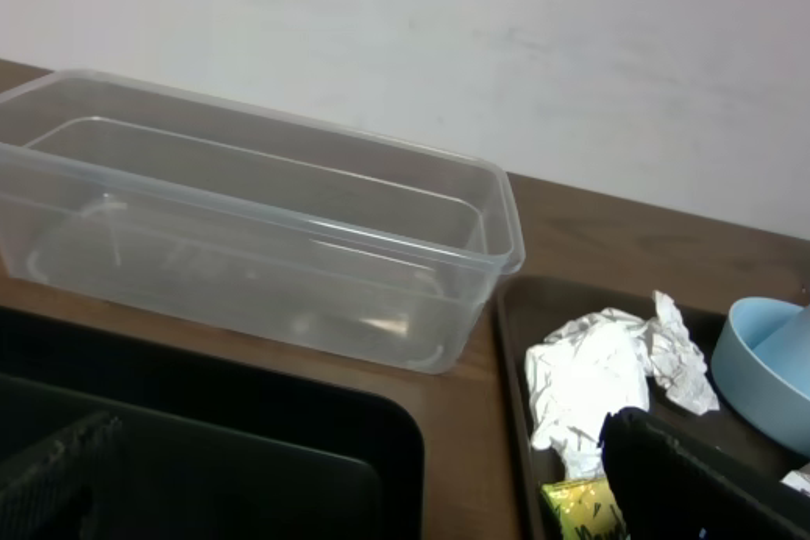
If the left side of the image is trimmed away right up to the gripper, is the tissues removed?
no
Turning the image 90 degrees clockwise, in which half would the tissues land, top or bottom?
bottom
